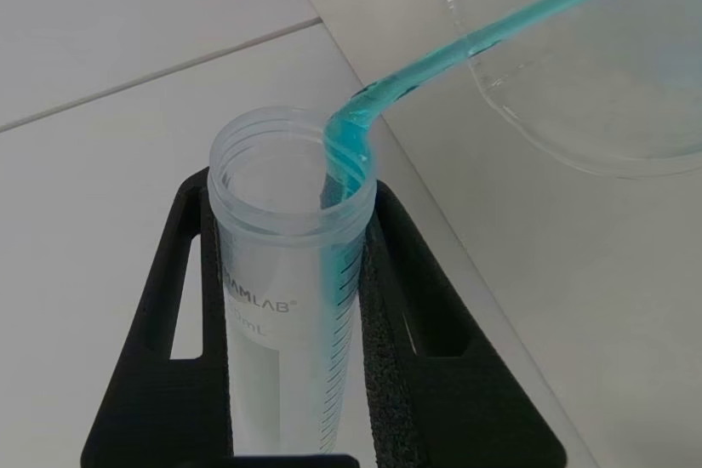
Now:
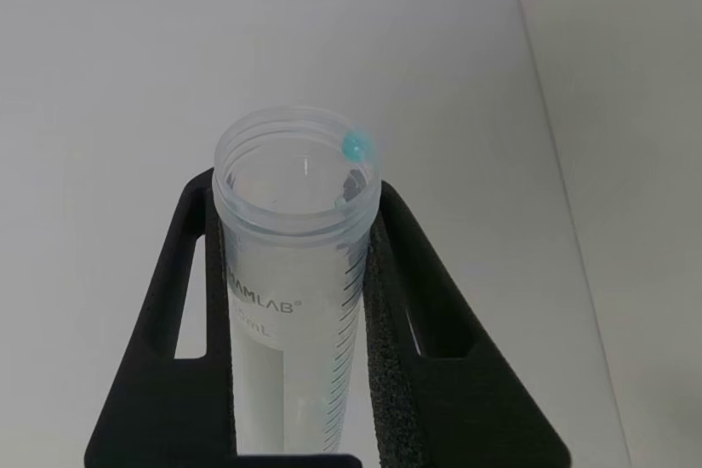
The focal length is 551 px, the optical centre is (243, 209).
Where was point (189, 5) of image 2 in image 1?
[26, 174]
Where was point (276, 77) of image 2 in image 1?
[129, 217]
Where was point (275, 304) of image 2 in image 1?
moved
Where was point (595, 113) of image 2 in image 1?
[460, 152]
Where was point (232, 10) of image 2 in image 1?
[70, 165]
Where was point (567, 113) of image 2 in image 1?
[440, 157]
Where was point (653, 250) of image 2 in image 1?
[563, 280]
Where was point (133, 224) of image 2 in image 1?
[10, 420]
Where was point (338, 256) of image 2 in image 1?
moved
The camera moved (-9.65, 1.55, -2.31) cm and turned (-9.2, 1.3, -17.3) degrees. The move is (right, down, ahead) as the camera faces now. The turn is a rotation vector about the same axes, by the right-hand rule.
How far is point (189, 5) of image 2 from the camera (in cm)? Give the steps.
In image 1: (26, 174)
Lens distortion: small
With the camera's turn undone = (26, 174) rotated by (9.2, -1.3, 17.3) degrees = (39, 16)
Disparity in x = 39 - 189 = -150 px
Pixels from centre = 39 - 243 = -204 px
Depth = (focal length * move right - pixels from centre * move ahead) / disparity = (551 * (-9.65) - (-204) * (-2.31)) / (-150) = (-5317.15 - 471.24) / (-150) = -5788.39 / (-150) = 38.6 cm
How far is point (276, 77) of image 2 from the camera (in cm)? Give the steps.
In image 1: (129, 217)
Lens distortion: small
With the camera's turn undone = (129, 217) rotated by (9.2, -1.3, 17.3) degrees = (130, 92)
Disparity in x = 130 - 276 = -146 px
Pixels from centre = 130 - 243 = -113 px
Depth = (focal length * move right - pixels from centre * move ahead) / disparity = (551 * (-9.65) - (-113) * (-2.31)) / (-146) = (-5317.15 - 261.03) / (-146) = -5578.18 / (-146) = 38.2 cm
